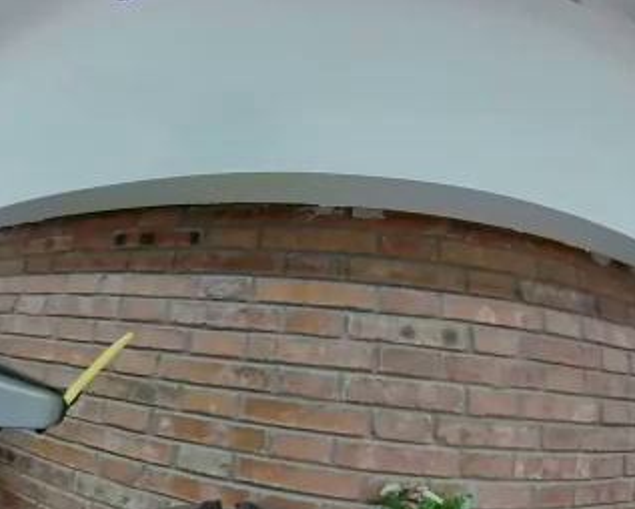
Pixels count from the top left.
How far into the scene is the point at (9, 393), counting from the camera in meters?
0.105 m
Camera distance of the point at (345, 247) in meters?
0.670 m
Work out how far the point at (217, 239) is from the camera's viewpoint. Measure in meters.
0.667 m
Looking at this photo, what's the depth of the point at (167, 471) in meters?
0.435 m
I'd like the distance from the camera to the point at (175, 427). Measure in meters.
0.478 m
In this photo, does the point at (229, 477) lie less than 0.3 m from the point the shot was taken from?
no
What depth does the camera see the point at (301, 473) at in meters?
0.462 m
